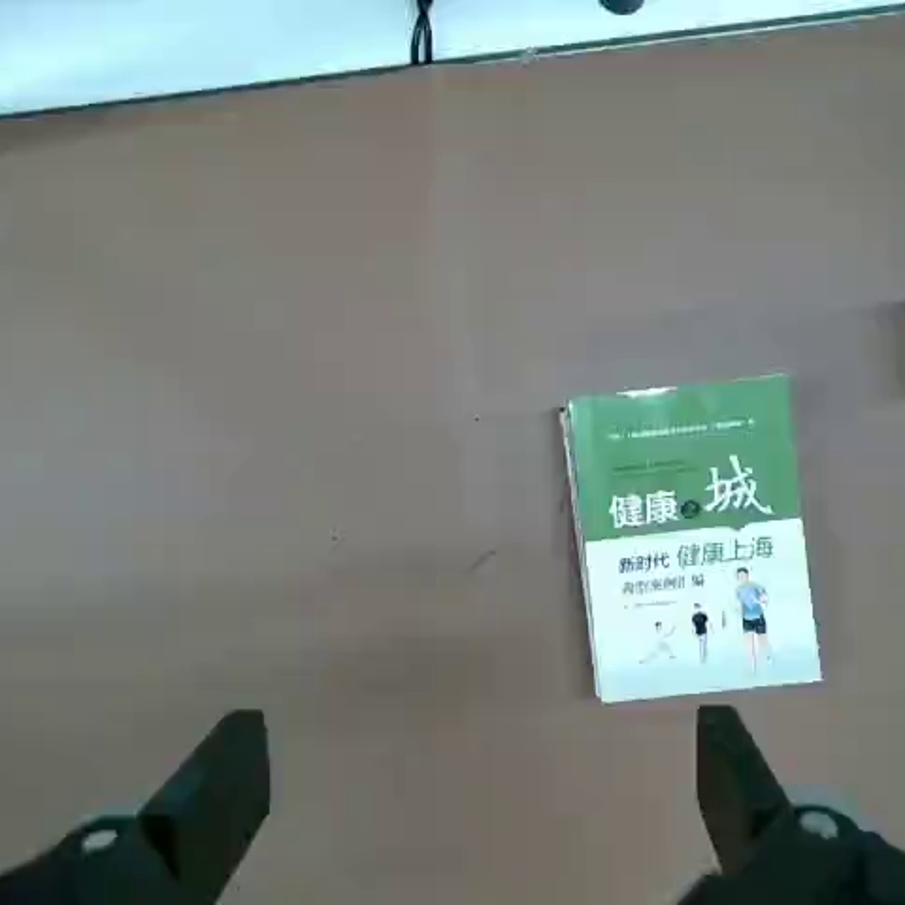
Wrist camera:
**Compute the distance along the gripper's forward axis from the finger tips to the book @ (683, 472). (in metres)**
0.415

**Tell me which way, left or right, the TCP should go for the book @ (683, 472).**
right

